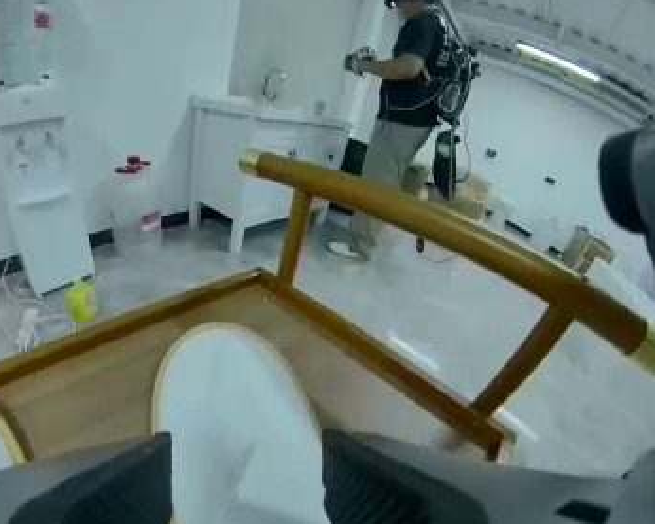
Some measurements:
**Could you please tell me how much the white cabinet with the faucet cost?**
I can't tell from the photo.

**Give the depth of the spot at pixel (x=298, y=127) relative to the camera. Report lengths in meters.**
1.48 m.

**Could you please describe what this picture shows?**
A wooden tray-like cart with a round handle bar and gold-coloured ends stands in front of dark gripper fingers, holding a white oval item, while a person wearing equipment on their back stands in a white-walled room with a sink cabinet behind.

**Between the spot at pixel (x=182, y=154) and the spot at pixel (x=466, y=301), which is nearer the lens?**
The spot at pixel (x=182, y=154).

**The round wooden handle bar at (x=453, y=241) and the spot at pixel (x=298, y=127): distance in meters?**
1.47 m.

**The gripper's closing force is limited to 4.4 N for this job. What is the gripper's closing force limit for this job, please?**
4.4 N

**distance from camera to the round wooden handle bar at (x=453, y=241) in meters?**
0.20 m.

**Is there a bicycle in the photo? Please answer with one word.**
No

